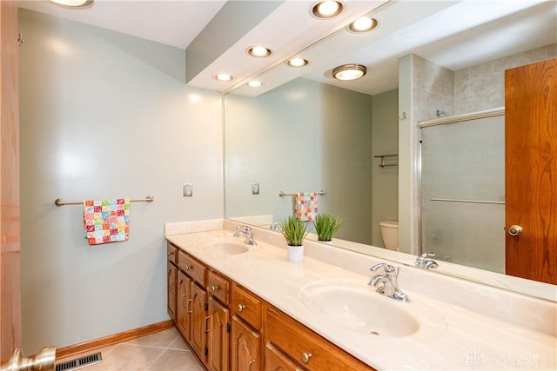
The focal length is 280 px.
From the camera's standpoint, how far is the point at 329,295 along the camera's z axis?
4.05 ft

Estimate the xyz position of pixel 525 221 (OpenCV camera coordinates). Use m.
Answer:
(0.89, 0.13, 1.02)

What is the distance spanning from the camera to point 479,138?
3.75 feet

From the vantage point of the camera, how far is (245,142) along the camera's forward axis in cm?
261

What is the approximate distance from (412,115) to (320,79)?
0.74 m

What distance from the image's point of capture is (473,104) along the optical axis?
1170 mm

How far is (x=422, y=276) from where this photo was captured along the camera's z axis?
1.18 m

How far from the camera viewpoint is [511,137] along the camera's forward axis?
1.04 meters

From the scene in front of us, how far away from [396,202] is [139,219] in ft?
6.38

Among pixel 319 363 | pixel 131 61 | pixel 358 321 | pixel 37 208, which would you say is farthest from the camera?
pixel 131 61

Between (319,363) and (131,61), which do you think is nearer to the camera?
(319,363)

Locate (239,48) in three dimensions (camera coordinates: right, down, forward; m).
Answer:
(-0.24, -0.87, 1.79)

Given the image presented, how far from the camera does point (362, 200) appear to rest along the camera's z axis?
172 cm

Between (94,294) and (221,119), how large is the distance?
1.78m

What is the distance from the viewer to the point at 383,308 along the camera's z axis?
111 cm

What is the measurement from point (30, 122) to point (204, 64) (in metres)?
1.24

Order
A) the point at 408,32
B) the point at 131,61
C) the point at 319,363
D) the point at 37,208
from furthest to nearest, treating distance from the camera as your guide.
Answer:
1. the point at 131,61
2. the point at 37,208
3. the point at 408,32
4. the point at 319,363

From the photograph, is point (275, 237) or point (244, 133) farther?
point (244, 133)

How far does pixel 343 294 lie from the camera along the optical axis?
1.24 m

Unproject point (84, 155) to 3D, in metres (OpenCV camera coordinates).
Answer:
(-1.43, -0.23, 2.09)

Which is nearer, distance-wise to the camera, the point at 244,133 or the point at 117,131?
the point at 117,131

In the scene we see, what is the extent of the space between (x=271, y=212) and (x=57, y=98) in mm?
1748

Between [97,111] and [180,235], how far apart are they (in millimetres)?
1158
